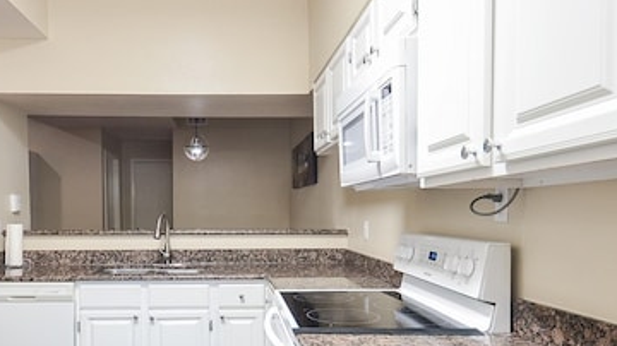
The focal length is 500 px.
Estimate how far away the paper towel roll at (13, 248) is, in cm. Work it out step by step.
Edge pixels: (14, 223), (13, 268)
Physical size ≈ 28.7 cm
Size in the image = √((14 − 13)² + (268 − 223)²) = 45 px
Distance from the camera = focal length × physical size ÷ size in the image = 500 × 28.7 ÷ 45 = 318.9 cm
